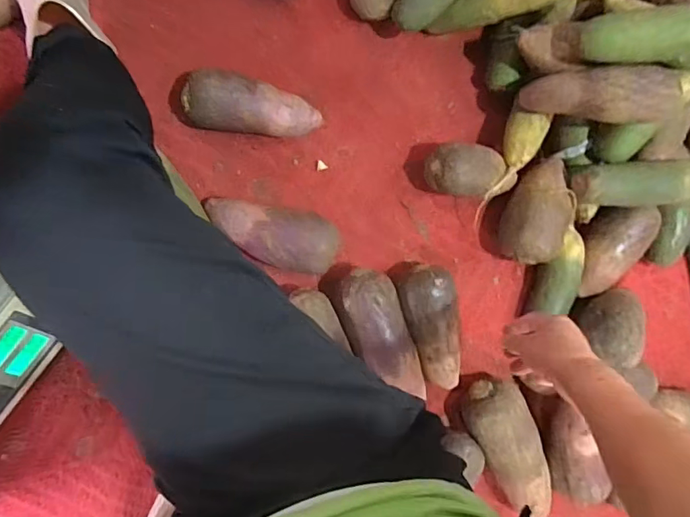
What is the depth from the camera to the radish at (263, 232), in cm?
62.4
